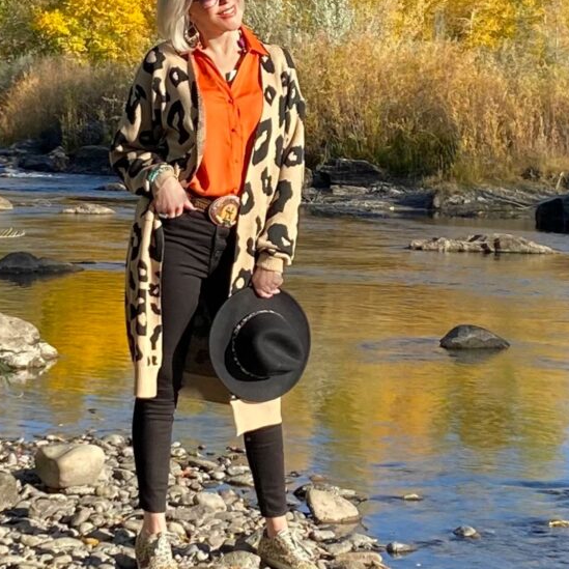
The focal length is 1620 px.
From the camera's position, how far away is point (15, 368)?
9.85 m

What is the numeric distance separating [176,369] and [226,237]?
480mm

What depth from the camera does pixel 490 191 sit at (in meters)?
25.5

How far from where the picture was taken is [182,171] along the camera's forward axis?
531 cm

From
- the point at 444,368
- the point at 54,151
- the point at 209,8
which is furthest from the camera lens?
the point at 54,151

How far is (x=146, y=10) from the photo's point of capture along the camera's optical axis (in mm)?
59631

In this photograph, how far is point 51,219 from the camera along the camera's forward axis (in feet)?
72.2

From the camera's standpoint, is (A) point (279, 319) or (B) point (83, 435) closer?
(A) point (279, 319)

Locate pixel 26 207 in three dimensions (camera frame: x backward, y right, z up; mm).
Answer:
(-23847, -3822, 1139)

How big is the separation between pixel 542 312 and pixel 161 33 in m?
8.72

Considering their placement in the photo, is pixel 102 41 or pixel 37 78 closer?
pixel 37 78

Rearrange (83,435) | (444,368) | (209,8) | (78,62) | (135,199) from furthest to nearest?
(78,62)
(135,199)
(444,368)
(83,435)
(209,8)

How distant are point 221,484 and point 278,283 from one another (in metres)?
1.79

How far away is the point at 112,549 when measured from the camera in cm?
575

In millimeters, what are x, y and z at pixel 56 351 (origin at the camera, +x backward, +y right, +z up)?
(-10609, -1505, -444)

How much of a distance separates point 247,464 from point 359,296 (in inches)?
265

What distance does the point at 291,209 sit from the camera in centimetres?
549

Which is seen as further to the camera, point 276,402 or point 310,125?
point 310,125

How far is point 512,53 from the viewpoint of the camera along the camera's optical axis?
3024 cm

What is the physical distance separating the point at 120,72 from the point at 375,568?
36.8 meters

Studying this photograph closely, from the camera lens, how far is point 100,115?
36.4 meters

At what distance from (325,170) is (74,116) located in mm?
12920

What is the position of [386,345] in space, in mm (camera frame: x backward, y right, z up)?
(-11388, 711, -430)
